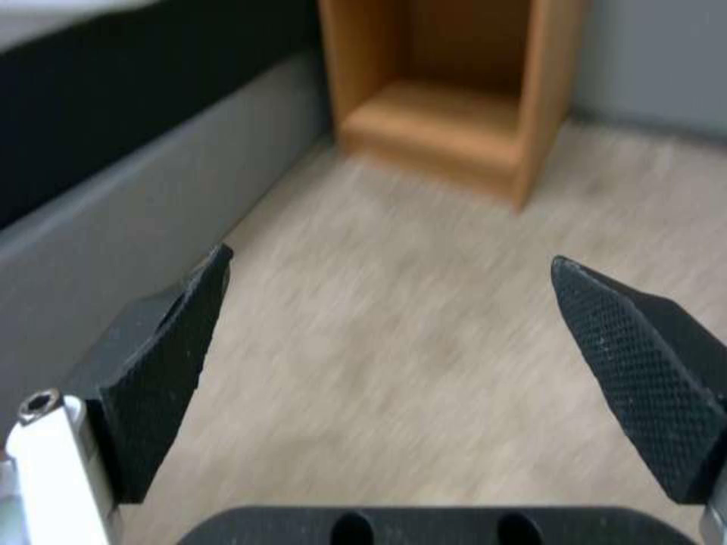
1. How much distance separates the camera from the surface at [475, 45]? In centimetres, please. Number only.
79.6
2. In this picture, how far from the camera is the surface at [530, 294]? In centimetres, please. Number only.
50.0
3. Is it more than 40 centimeters from the camera to the surface at [363, 120]?
yep
4. Work out which of the surface at [400, 311] and the surface at [344, 177] is closer to the camera.
surface at [400, 311]
